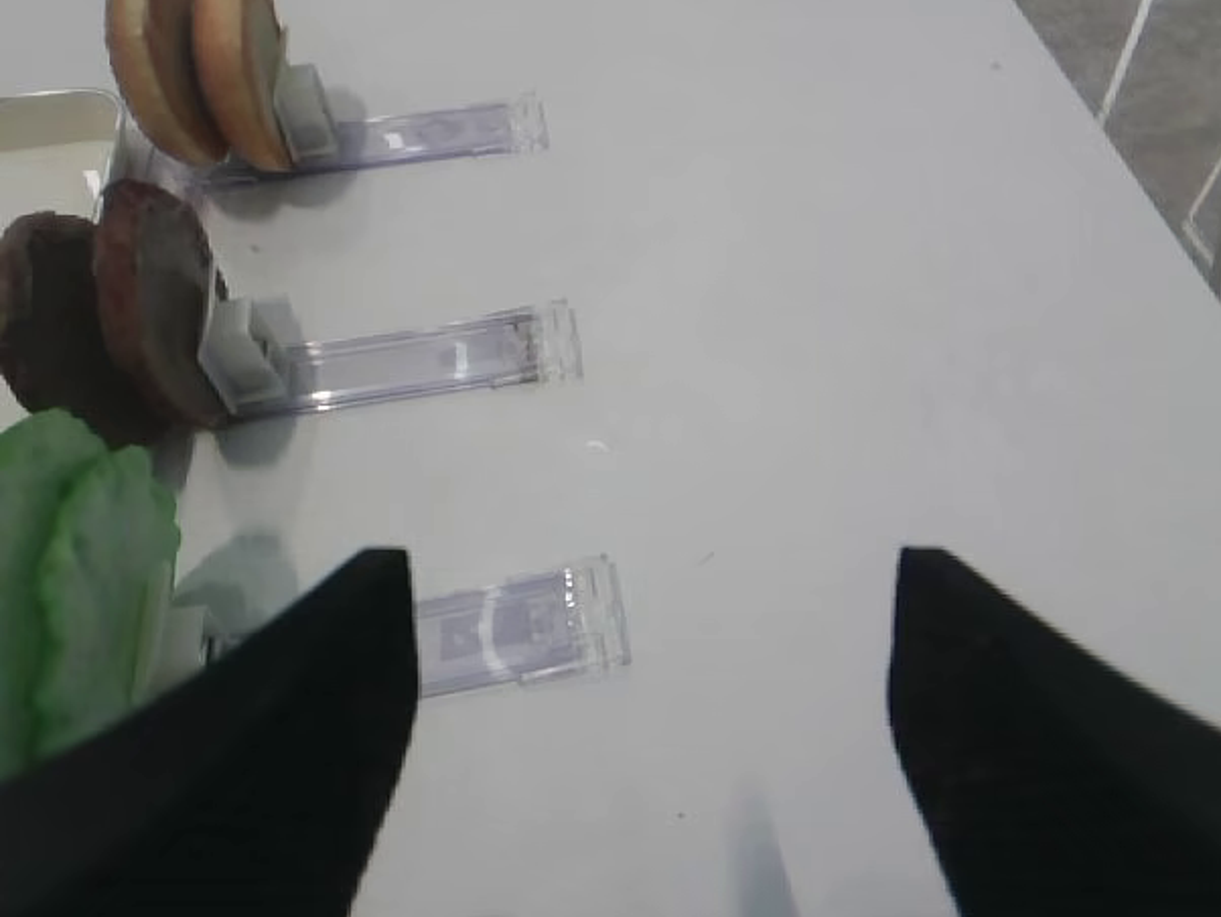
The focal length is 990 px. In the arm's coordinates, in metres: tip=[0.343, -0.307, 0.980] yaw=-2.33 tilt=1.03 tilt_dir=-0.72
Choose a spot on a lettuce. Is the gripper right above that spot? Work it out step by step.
Lettuce: at (82, 583)
Going straight down, the gripper lands at: (686, 914)
Gap right in the image ≈ -0.134 m
Gap up in the image ≈ 0.049 m
Image right, in the arm's axes = (cos(yaw), sin(yaw)) = (cos(-2.33), sin(-2.33)) = (-0.688, -0.725)
Image up, in the arm's axes = (-sin(yaw), cos(yaw)) = (0.725, -0.688)
Move = gap right * image right + gap up * image up = -0.134 * (-0.688, -0.725) + 0.049 * (0.725, -0.688) = (0.128, 0.063) m
Goal = tip + move = (0.343, -0.307) + (0.128, 0.063) = (0.471, -0.244) m
Length of the move = sqrt(0.128^2 + 0.063^2) = 0.143 m
Lined up (within 0.02 m)? 0.143 >= 0.02, so no
